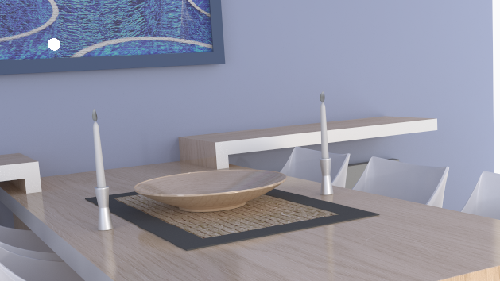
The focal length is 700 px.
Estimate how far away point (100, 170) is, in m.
1.990
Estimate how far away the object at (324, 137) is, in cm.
237.3
